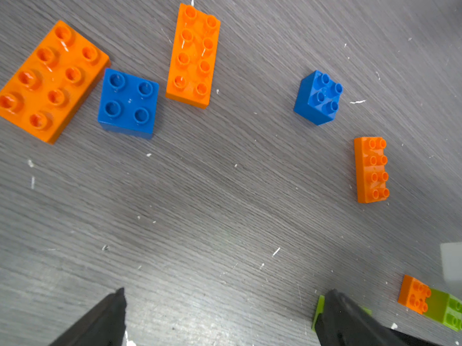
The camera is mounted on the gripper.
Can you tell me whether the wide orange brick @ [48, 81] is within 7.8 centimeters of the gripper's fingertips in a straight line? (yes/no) no
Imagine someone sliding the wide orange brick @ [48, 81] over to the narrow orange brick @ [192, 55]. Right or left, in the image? right
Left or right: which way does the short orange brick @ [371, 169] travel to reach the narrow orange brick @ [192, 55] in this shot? left
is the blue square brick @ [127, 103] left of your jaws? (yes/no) yes
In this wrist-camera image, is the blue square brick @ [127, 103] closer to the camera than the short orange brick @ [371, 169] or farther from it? closer
